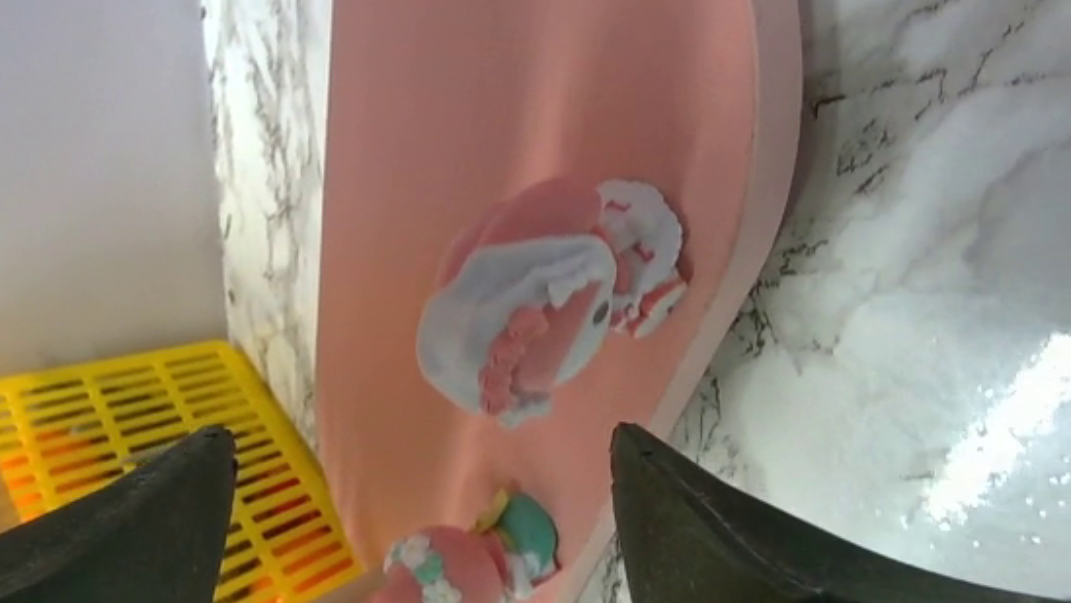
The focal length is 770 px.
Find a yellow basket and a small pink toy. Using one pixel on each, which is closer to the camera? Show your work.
Yellow basket: at (67, 430), depth ≈ 50.9 cm
Small pink toy: at (570, 260), depth ≈ 14.5 cm
Compare the depths: 14.5 < 50.9
Closer: small pink toy
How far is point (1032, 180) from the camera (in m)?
0.139
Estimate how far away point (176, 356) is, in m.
0.591
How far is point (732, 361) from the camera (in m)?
0.209
